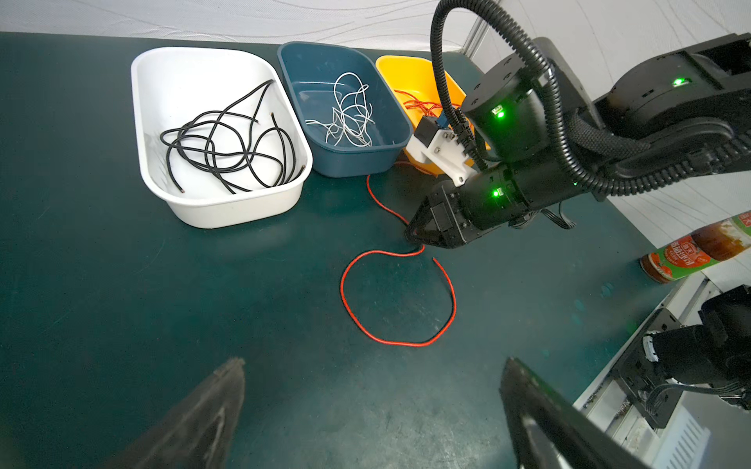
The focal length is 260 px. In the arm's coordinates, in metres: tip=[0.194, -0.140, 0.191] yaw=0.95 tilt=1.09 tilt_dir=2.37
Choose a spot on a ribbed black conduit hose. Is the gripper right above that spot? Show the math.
Ribbed black conduit hose: at (551, 98)
Spot straight below the gripper: (312, 403)
Error right in the picture ≈ 0.106 m
Error up in the picture ≈ 0.139 m
Picture right, in the arm's axes = (cos(yaw), sin(yaw)) = (cos(0.95), sin(0.95)) = (0.582, 0.813)
Picture up, in the arm's axes = (-sin(yaw), cos(yaw)) = (-0.813, 0.582)
Move = error right × picture right + error up × picture up = 0.106 × (0.582, 0.813) + 0.139 × (-0.813, 0.582) = (-0.051, 0.167) m
Goal = tip + move = (0.194, -0.140) + (-0.051, 0.167) = (0.143, 0.027) m
Length of the move = √((-0.051)² + 0.167²) = 0.175 m
Lined up (within 0.02 m)? 0.175 ≥ 0.02, so no
